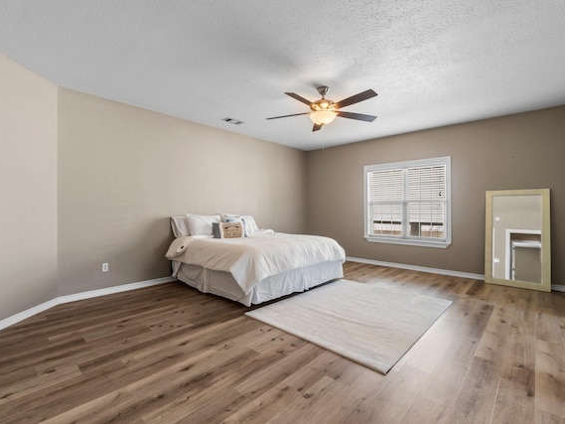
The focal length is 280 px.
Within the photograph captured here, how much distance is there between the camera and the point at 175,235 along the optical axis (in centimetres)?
439

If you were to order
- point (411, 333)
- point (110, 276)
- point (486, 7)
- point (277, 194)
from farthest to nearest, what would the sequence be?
point (277, 194)
point (110, 276)
point (411, 333)
point (486, 7)

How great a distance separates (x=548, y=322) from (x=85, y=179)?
5.45 meters

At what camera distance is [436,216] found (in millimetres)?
5150

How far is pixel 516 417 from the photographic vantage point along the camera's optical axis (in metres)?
1.55

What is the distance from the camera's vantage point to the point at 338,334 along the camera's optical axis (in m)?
2.57

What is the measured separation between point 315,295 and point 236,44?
2977 millimetres

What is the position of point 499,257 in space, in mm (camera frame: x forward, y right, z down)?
(4380, 3359, 706)

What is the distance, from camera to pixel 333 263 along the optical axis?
437cm

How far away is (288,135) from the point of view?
5.53m

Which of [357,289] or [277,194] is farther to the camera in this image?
[277,194]

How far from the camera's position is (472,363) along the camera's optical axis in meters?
2.09

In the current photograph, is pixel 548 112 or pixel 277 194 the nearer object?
pixel 548 112

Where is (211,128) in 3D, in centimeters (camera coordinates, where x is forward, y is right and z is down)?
(498, -126, -149)

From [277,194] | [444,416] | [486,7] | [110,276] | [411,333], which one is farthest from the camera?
[277,194]

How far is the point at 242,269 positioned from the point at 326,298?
1155mm

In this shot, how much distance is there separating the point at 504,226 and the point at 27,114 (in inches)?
252

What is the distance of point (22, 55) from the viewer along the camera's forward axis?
2658mm

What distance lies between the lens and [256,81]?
127 inches

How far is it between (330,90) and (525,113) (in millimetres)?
3137

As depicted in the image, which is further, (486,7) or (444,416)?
(486,7)

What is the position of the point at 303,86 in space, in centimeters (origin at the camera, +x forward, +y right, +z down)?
(333, 25, -148)

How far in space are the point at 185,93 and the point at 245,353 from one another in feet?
10.2
